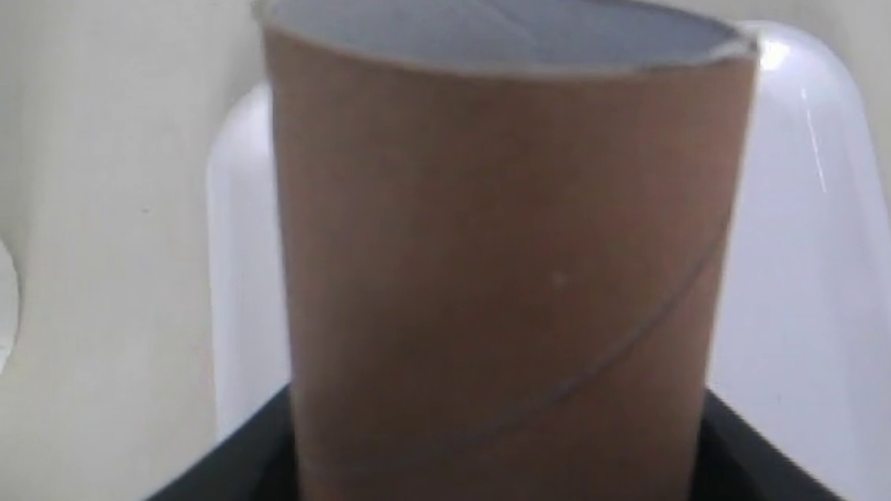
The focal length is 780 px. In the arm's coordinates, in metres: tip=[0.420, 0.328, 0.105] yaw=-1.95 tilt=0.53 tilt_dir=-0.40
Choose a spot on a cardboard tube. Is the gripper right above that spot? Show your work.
Cardboard tube: pixel (510, 156)
Spot straight below the gripper: (498, 429)
Offset right in the picture ≈ -0.001 m
Offset up in the picture ≈ 0.027 m
Picture right, in the arm's axes = (cos(yaw), sin(yaw)) = (cos(-1.95), sin(-1.95)) = (-0.370, -0.929)
Picture up, in the arm's axes = (-sin(yaw), cos(yaw)) = (0.929, -0.370)
Move = offset right · picture right + offset up · picture up = -0.001 · (-0.370, -0.929) + 0.027 · (0.929, -0.370) = (0.025, -0.009) m
Goal = tip + move = (0.420, 0.328) + (0.025, -0.009) = (0.445, 0.319) m
Distance to move = √(0.025² + (-0.009)²) = 0.027 m
Lined up (within 0.02 m)? 0.027 ≥ 0.02, so no
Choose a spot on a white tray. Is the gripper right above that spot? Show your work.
White tray: pixel (814, 356)
Spot straight below the gripper: (498, 429)
Offset right in the picture ≈ 0.095 m
Offset up in the picture ≈ 0.013 m
Picture right, in the arm's axes = (cos(yaw), sin(yaw)) = (cos(-1.95), sin(-1.95)) = (-0.370, -0.929)
Picture up, in the arm's axes = (-sin(yaw), cos(yaw)) = (0.929, -0.370)
Move = offset right · picture right + offset up · picture up = 0.095 · (-0.370, -0.929) + 0.013 · (0.929, -0.370) = (-0.023, -0.093) m
Goal = tip + move = (0.420, 0.328) + (-0.023, -0.093) = (0.397, 0.235) m
Distance to move = √((-0.023)² + (-0.093)²) = 0.096 m
Lined up (within 0.02 m)? 0.096 ≥ 0.02, so no
